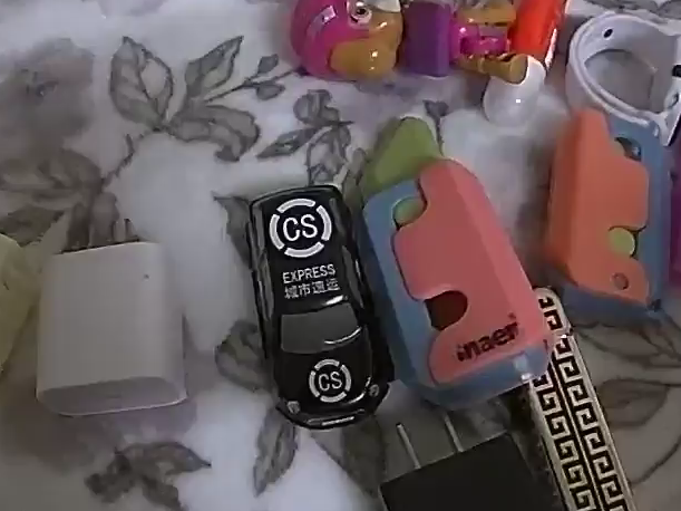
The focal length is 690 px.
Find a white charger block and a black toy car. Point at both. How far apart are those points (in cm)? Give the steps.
White charger block: at (112, 319), depth ≈ 17.6 cm
Black toy car: at (317, 319), depth ≈ 18.2 cm
Gap across the image ≈ 5.6 cm
Depth gap = 18.2 - 17.6 = 0.6 cm
Distance = sqrt(gap across the image^2 + depth gap^2) = sqrt(5.6^2 + 0.6^2) = 5.6 cm
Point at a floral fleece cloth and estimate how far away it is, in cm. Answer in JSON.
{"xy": [12, 7], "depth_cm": 24.9}
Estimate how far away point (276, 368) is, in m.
0.18
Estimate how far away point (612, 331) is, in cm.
21.1
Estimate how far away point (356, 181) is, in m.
0.23
